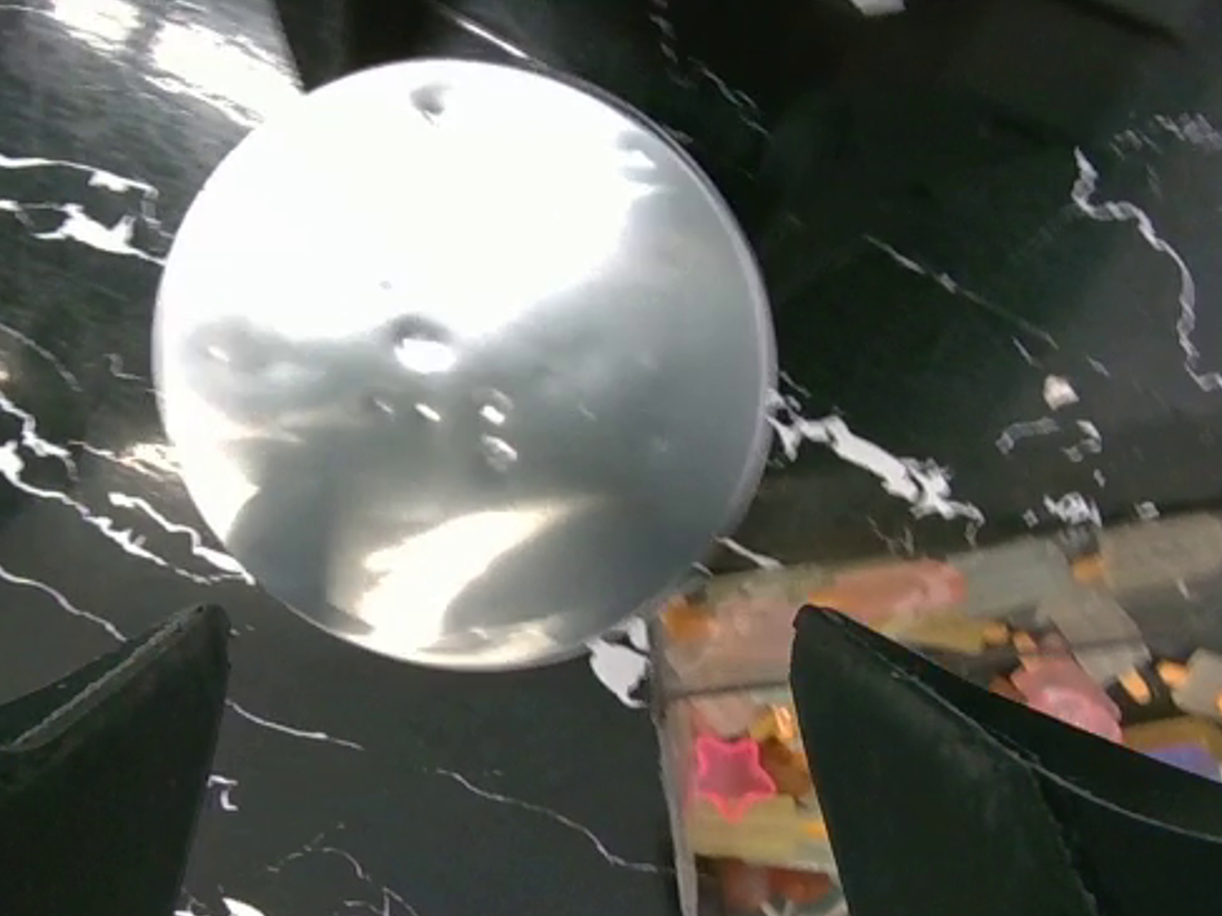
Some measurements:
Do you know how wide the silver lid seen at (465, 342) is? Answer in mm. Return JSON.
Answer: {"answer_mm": 82}
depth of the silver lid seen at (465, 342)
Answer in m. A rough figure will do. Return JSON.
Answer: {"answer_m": 0.13}
